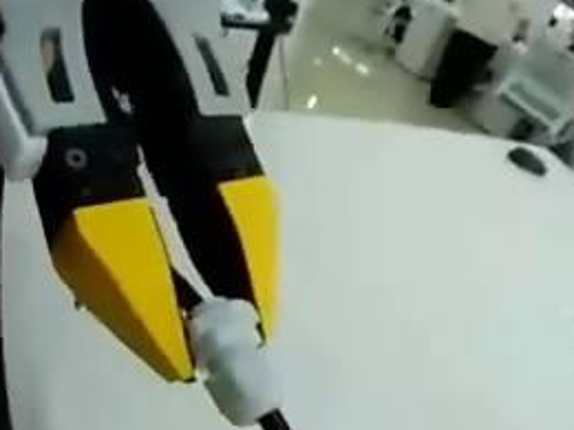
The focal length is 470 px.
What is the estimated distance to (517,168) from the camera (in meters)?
0.90

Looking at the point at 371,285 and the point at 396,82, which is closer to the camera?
the point at 371,285

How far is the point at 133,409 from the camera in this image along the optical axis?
0.928ft

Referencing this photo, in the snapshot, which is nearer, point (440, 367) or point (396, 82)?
point (440, 367)

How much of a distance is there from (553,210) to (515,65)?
8.184 ft

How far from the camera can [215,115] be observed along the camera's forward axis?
5.72 inches

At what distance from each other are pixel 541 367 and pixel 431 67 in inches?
154.05

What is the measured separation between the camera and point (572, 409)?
39.0cm

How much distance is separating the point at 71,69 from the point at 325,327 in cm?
32.6

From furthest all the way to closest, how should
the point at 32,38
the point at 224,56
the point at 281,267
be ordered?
the point at 281,267 > the point at 224,56 > the point at 32,38

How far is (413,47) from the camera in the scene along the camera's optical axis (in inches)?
156.43

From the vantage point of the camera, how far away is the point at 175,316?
0.366 ft

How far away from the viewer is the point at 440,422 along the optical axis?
1.120 feet

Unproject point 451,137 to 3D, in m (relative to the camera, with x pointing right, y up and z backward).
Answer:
(0.332, 0.163, -0.903)

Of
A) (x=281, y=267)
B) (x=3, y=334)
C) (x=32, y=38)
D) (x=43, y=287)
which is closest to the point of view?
(x=32, y=38)

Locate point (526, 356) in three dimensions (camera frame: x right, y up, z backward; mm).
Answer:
(257, -147, -437)

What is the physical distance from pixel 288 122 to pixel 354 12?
4719 millimetres

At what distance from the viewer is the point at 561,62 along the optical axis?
2557 millimetres

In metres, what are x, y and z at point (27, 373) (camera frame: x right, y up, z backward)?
(-0.183, -0.105, -0.276)

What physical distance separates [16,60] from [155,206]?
366mm

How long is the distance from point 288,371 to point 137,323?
0.26 m

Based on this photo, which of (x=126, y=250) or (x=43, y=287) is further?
(x=43, y=287)

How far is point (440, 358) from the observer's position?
0.40m
